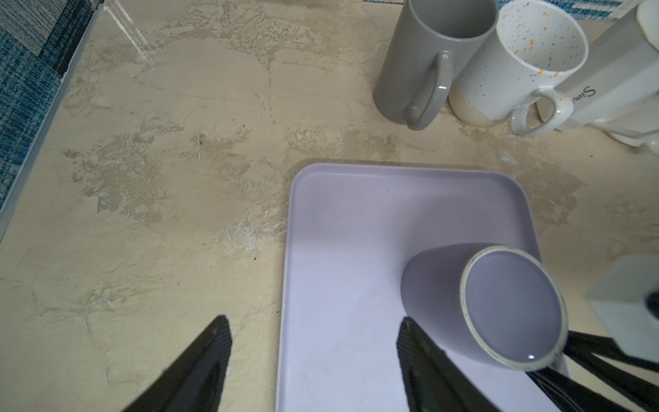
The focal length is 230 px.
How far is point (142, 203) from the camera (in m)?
0.26
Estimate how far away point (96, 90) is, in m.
0.30
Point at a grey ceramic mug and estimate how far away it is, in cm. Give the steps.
Location: (433, 50)
Opposite edges: (390, 42), (462, 68)
Apparent size = sqrt((462 - 390)^2 + (68 - 42)^2) = 77 px
Real size: about 7.2 cm
Distance = focal length * real size / apparent size = 230 * 7.2 / 77 = 21.5 cm
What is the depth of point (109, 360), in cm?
21.4
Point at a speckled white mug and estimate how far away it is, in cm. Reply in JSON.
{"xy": [534, 50], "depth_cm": 26.2}
